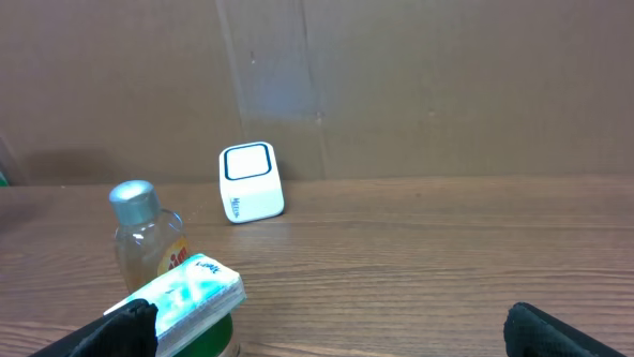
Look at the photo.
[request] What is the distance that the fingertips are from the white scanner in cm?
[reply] 44.9
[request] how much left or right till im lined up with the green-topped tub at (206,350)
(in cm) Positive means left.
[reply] 8.9
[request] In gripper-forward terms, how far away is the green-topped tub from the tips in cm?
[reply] 9.3
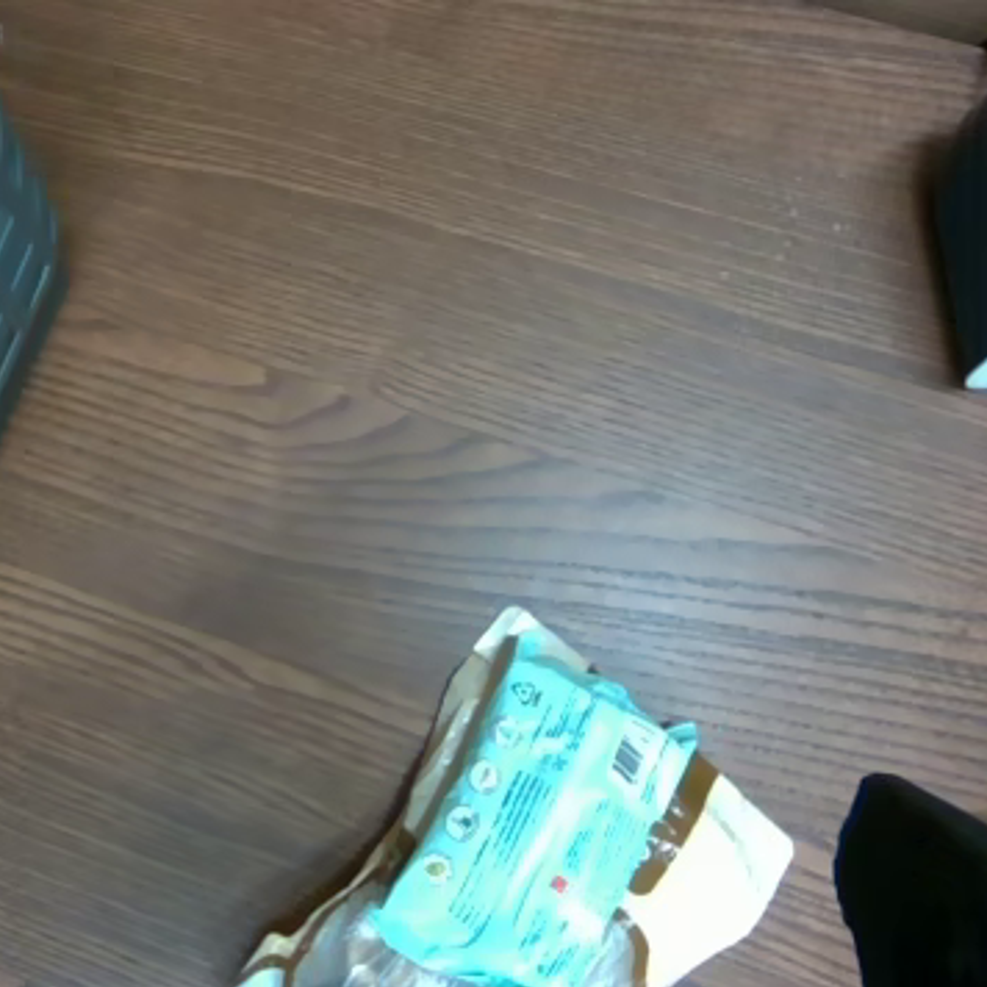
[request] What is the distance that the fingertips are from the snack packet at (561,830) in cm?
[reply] 26.4
